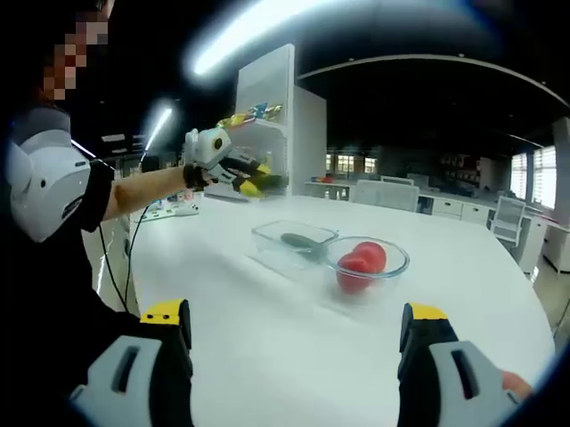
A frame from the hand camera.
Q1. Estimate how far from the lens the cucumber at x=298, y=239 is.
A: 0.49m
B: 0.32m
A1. A

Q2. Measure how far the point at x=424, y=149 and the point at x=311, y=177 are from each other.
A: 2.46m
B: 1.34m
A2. A

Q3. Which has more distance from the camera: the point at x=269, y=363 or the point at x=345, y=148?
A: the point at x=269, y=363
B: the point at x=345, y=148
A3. B

